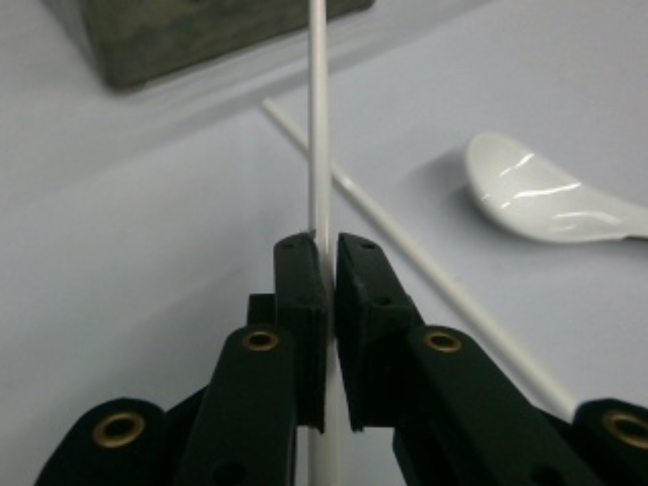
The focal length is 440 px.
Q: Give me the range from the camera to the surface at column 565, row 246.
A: 18.4 centimetres
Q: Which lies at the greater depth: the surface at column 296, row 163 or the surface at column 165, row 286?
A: the surface at column 296, row 163
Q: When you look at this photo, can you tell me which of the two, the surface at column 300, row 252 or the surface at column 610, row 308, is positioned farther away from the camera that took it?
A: the surface at column 610, row 308
